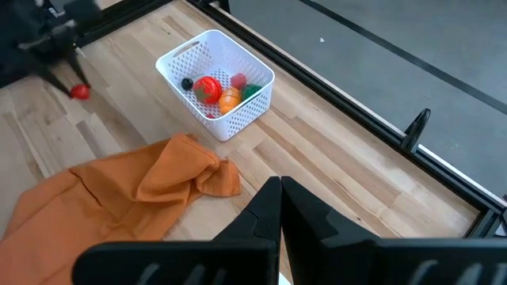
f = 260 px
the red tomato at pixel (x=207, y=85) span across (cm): 5
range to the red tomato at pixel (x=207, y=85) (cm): 48
